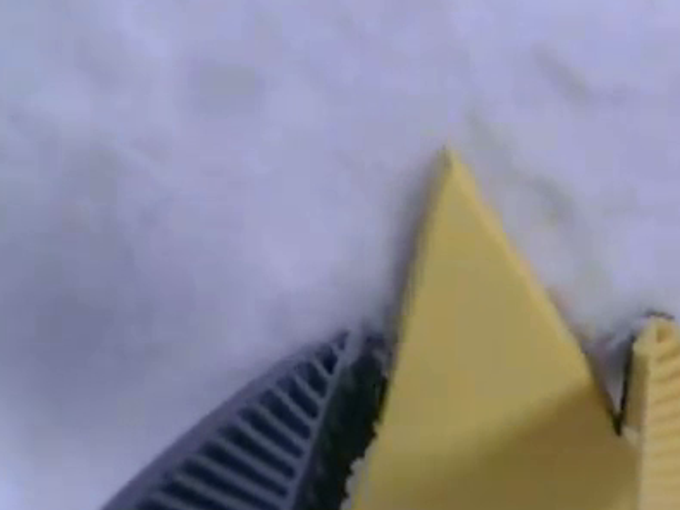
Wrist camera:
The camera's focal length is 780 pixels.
Q: What's the distance to the yellow triangle @ <474, 447> from the camera position in cm?
A: ~11.6 cm.
Q: Say whether pixel <55, 348> sits closer to the lens than pixel <474, 316> does. Reply YES or NO.
A: NO.
Q: depth check: pixel <6, 274> vs pixel <76, 38>, which is farther
A: Pixel <6, 274>.
Q: Tell me the distance from the viewpoint to pixel <415, 236>. (in cm)
A: ~10.4 cm.
Q: Camera distance of pixel <508, 154> in cm?
A: ~9.6 cm.
Q: So how far away from us is pixel <228, 171> in this picture in cm?
A: ~10.3 cm.
